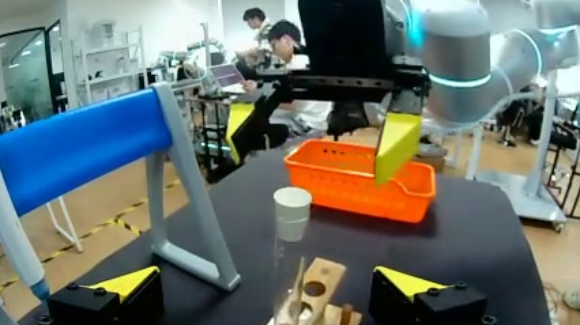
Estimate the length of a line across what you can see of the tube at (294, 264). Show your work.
Real size: about 2.1 cm
Edge pixels: (274, 264), (307, 265)
Apparent size = sqrt((307 - 274)^2 + (265 - 264)^2) = 33 px
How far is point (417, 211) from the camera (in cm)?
45.9
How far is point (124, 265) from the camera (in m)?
0.41
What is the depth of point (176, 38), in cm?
525.5
